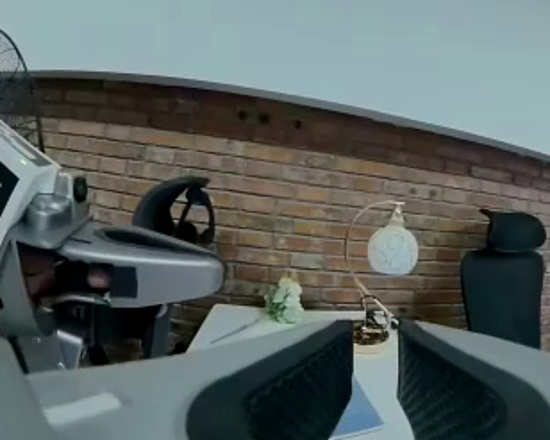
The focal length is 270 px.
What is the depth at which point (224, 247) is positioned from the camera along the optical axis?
0.96 m

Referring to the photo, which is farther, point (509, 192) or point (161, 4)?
point (509, 192)

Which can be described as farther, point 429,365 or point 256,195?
point 256,195

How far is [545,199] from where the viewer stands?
80.8 centimetres

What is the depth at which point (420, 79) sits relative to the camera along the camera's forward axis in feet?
2.30

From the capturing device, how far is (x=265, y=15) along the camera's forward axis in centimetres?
72.7

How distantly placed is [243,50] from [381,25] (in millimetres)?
443

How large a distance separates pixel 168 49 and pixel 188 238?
1.893 feet

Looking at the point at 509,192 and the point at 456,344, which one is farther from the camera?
the point at 509,192

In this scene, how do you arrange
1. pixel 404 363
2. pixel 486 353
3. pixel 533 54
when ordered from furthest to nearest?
pixel 533 54 > pixel 404 363 > pixel 486 353

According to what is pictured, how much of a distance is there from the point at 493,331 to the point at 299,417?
3.165ft

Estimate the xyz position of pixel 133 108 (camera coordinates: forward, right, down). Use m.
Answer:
(0.942, -0.526, -0.374)

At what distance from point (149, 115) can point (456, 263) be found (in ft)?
4.14

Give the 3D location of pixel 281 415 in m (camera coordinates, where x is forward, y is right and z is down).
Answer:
(0.069, -0.002, 0.053)

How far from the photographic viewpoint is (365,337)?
0.68 metres

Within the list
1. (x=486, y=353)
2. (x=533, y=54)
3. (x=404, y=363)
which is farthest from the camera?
(x=533, y=54)

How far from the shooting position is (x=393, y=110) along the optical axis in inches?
28.43

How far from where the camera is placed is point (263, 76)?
2.462 feet

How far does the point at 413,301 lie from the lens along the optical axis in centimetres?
91.9

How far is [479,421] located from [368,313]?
788 millimetres

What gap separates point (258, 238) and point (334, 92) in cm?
53.3

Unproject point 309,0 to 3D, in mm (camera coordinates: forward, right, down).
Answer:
(706, 60, -684)

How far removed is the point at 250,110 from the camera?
898 millimetres
